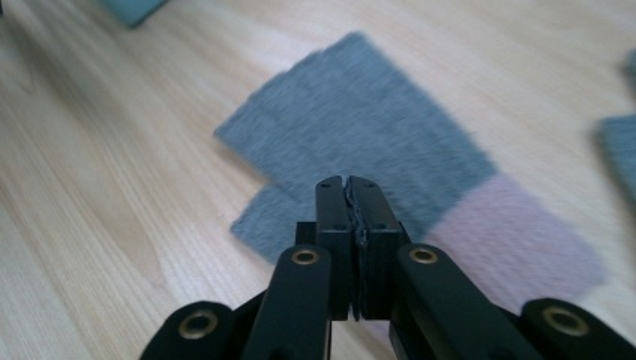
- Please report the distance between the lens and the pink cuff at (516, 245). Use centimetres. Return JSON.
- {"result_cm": 13.4}
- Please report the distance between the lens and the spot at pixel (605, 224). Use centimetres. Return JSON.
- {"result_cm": 13.5}
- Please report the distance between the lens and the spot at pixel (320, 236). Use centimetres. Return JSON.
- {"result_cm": 7.7}
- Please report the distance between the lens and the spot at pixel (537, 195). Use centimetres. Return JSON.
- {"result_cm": 14.1}
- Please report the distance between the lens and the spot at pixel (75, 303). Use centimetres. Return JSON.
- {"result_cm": 14.2}
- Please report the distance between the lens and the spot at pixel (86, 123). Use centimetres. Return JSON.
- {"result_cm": 17.2}
